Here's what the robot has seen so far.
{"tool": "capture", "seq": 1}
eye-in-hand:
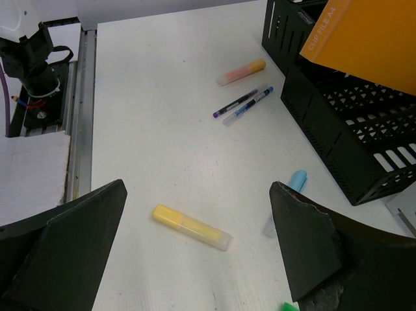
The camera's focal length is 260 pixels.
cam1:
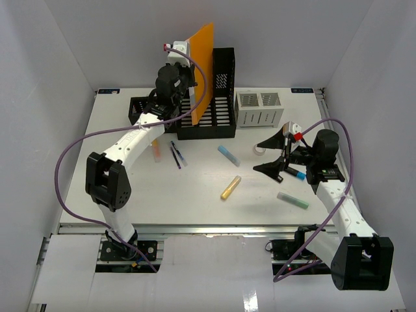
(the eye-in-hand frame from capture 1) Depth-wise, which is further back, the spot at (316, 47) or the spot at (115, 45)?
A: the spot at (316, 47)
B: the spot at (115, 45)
B: the spot at (115, 45)
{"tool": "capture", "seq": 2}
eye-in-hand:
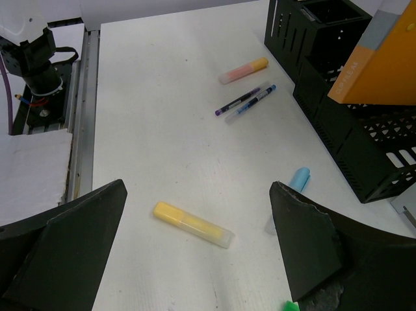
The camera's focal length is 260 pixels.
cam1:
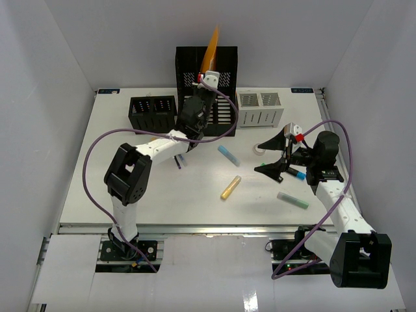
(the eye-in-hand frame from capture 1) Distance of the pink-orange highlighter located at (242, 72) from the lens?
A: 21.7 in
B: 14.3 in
A: 21.7 in
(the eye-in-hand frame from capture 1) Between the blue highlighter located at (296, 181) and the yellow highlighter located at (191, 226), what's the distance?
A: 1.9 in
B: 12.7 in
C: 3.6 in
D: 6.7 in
D: 6.7 in
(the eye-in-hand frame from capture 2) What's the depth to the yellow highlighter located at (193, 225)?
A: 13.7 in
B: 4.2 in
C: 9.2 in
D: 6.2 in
A: 13.7 in
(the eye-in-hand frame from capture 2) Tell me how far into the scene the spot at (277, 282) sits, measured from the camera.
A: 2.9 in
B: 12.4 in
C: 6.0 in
B: 12.4 in
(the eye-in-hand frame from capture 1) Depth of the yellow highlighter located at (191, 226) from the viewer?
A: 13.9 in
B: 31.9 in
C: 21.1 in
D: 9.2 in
A: 13.9 in
